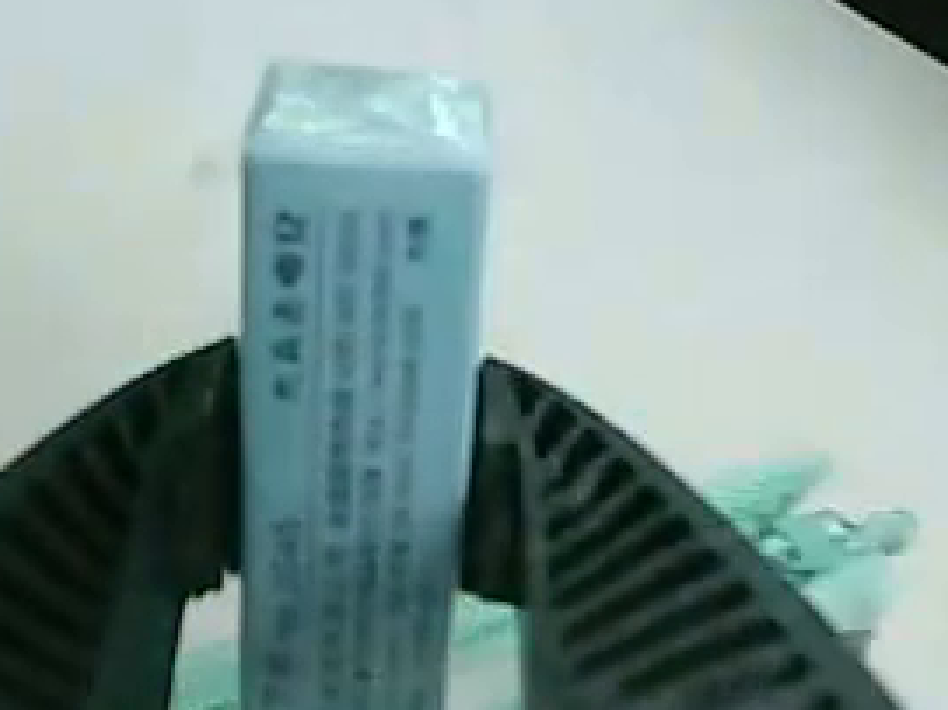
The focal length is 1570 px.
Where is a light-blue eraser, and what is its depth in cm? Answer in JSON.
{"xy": [362, 491], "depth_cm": 12.8}
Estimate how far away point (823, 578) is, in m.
0.412
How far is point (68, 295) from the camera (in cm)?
45.9
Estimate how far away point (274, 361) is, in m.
0.124
